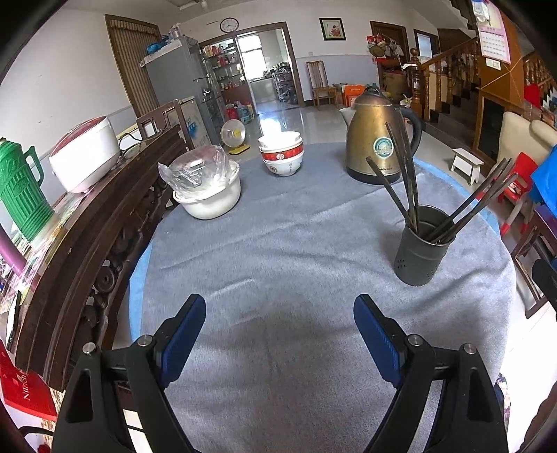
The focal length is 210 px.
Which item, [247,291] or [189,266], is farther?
[189,266]

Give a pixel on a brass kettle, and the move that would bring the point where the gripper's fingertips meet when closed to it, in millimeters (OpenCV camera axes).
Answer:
[377,139], offset (222, -256, 273)

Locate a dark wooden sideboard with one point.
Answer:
[91, 222]

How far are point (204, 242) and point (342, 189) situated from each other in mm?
346

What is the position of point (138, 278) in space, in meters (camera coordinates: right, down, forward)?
(-0.321, 0.089, 0.410)

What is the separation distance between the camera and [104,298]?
0.344 meters

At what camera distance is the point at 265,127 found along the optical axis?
10.501ft

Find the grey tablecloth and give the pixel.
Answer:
(279, 251)

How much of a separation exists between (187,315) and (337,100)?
4605mm

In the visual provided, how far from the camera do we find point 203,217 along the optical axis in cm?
50.4

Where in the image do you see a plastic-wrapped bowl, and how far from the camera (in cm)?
(205, 188), 44.1 cm

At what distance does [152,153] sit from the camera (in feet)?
1.908

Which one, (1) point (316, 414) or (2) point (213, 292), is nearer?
(1) point (316, 414)

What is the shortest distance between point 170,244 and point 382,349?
0.507 metres

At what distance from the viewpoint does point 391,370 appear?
63 mm

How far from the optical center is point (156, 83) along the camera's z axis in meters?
1.877

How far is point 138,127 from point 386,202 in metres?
1.685

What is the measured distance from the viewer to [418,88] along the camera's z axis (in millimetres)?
1916

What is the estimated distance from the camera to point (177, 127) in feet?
2.488

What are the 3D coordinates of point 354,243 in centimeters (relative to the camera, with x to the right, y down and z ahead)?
(13.8, 0.7, 36.7)

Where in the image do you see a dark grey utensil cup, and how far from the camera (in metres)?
(420, 245), 0.227 metres

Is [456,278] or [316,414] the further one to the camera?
[456,278]
